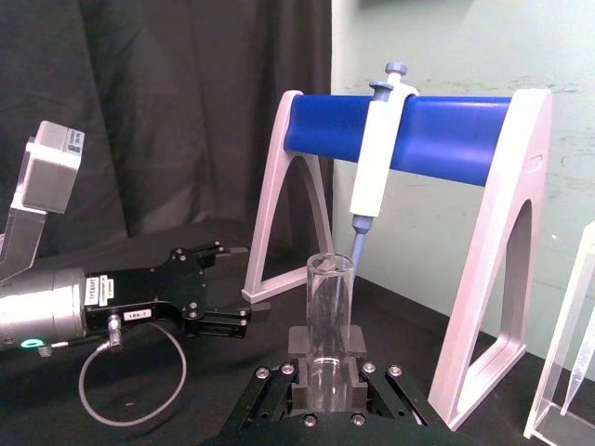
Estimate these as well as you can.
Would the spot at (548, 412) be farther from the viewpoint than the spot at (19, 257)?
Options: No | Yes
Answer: Yes
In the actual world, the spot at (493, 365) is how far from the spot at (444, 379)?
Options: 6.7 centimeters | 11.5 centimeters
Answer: 11.5 centimeters
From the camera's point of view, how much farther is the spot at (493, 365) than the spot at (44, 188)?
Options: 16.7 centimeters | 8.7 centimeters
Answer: 16.7 centimeters
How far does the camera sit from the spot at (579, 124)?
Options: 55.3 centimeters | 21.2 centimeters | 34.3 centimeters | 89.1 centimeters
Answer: 55.3 centimeters
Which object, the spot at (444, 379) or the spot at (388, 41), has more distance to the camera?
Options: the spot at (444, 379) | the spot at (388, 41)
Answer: the spot at (388, 41)
